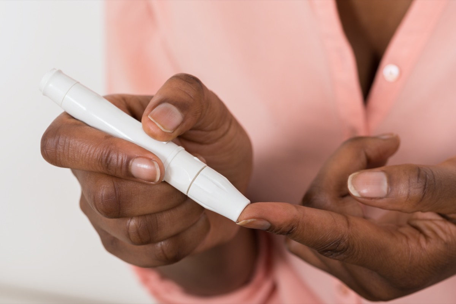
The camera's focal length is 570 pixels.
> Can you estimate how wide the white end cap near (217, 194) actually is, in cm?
1.4 cm
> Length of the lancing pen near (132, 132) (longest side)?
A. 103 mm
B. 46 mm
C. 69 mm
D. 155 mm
A
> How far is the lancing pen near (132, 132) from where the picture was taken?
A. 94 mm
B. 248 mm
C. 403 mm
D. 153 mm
B
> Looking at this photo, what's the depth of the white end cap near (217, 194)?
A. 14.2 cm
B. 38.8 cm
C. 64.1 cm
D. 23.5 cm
D
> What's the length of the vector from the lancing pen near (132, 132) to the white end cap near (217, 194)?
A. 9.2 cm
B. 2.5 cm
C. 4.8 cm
C
